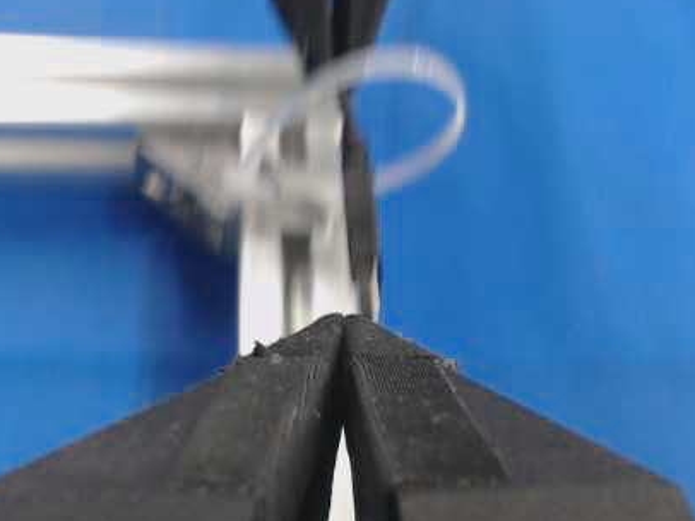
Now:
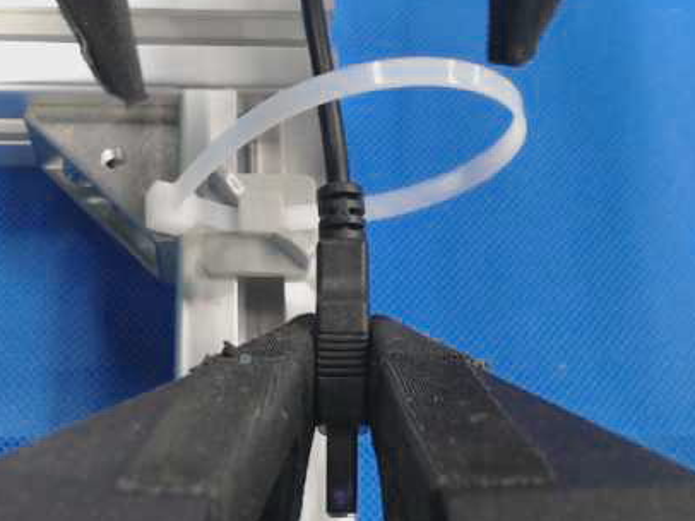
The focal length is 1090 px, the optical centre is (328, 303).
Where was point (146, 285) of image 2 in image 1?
[213, 262]
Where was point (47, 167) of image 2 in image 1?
[144, 190]
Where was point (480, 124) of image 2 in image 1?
[450, 166]
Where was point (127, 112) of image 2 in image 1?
[204, 134]
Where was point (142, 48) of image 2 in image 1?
[214, 99]
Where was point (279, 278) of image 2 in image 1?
[311, 234]
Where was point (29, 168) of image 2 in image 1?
[131, 193]
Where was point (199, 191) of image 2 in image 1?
[256, 176]
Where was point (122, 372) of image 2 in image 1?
[197, 315]
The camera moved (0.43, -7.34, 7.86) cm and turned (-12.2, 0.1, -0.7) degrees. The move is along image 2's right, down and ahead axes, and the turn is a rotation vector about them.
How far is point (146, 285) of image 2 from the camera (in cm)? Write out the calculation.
Match in image 1: (213, 262)
Lens distortion: small
With the camera's turn undone = (213, 262) rotated by (12.2, -0.1, 0.7) degrees = (209, 23)
Parallax in y = 23 - 285 = -262 px
Pixels from centre = 23 - 303 = -280 px
Depth = (focal length * move down - pixels from centre * move ahead) / parallax = (1090 * (-7.34) - (-280) * 7.86) / (-262) = (-8000.6 - (-2200.8)) / (-262) = -5799.8 / (-262) = 22.1 cm
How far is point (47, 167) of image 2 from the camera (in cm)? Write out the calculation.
Match in image 1: (144, 190)
Lens distortion: small
With the camera's turn undone = (144, 190) rotated by (12.2, -0.1, 0.7) degrees = (136, -56)
Parallax in y = -56 - 167 = -223 px
Pixels from centre = -56 - 303 = -359 px
Depth = (focal length * move down - pixels from centre * move ahead) / parallax = (1090 * (-7.34) - (-359) * 7.86) / (-223) = (-8000.6 - (-2821.74)) / (-223) = -5178.86 / (-223) = 23.2 cm
